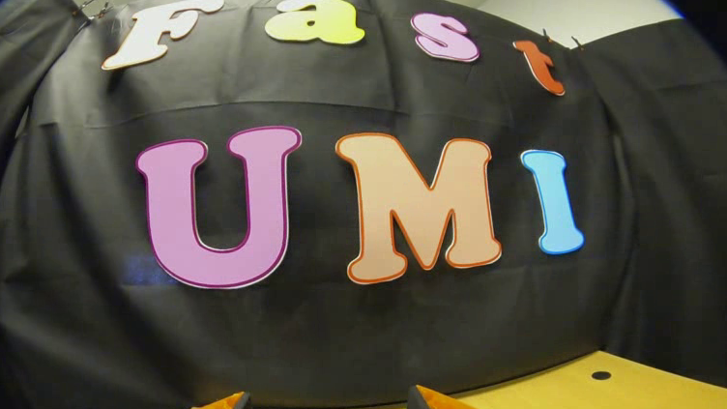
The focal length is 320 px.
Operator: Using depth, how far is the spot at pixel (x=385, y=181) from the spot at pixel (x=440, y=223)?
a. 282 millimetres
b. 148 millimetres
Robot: b
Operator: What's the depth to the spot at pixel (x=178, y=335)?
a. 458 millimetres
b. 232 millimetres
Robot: a
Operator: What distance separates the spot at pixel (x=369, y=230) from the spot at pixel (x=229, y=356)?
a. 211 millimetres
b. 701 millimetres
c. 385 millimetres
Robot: c
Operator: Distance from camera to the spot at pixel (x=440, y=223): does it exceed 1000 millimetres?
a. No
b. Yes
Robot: a
